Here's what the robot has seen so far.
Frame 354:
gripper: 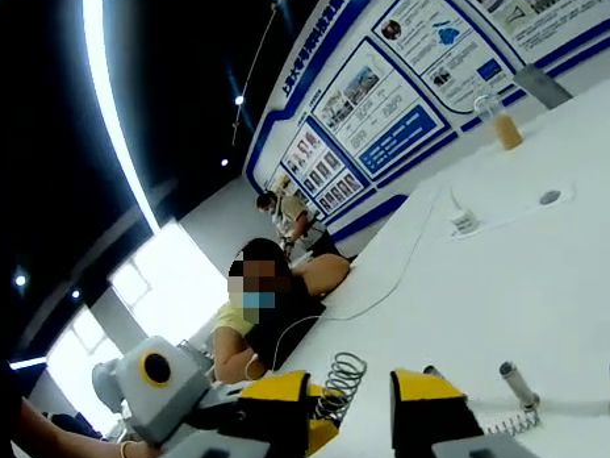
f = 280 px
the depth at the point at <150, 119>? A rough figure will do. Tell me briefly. Approximately 2.8m.
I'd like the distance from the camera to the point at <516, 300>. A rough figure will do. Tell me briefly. Maybe 0.2m.
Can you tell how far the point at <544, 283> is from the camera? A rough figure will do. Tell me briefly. It's about 0.2m away.
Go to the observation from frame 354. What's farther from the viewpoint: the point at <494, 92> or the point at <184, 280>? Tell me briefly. The point at <184, 280> is the farther one.
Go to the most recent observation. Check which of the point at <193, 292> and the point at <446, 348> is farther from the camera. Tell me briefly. The point at <193, 292> is deeper.
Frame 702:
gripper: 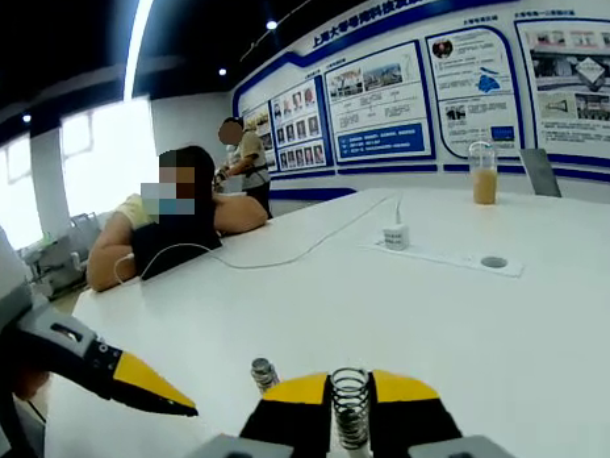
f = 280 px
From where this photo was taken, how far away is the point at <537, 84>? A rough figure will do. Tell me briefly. Estimated at 1.2m.
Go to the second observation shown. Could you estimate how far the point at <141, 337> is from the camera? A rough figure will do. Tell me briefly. About 0.3m.
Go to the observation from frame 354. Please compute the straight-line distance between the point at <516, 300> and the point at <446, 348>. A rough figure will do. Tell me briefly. I get 0.1m.
